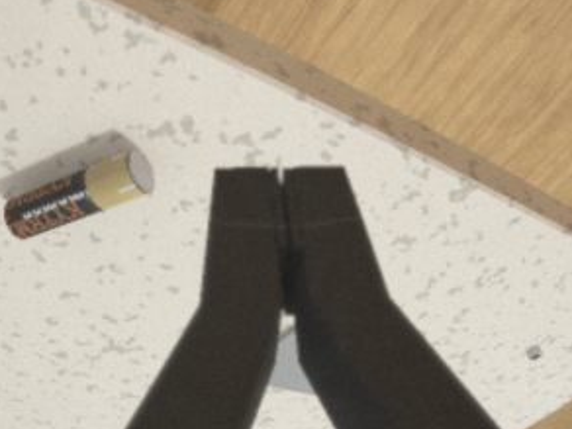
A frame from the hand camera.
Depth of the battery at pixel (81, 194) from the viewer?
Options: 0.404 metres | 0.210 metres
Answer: 0.210 metres
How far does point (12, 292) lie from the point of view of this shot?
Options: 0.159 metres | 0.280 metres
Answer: 0.280 metres
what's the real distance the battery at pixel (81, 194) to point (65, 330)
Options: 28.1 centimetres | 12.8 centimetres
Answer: 12.8 centimetres
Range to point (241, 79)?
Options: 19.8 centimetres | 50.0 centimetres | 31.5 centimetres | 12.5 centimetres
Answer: 19.8 centimetres
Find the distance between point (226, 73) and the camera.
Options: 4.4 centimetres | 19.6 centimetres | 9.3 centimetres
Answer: 19.6 centimetres
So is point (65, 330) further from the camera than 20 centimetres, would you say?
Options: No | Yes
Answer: Yes
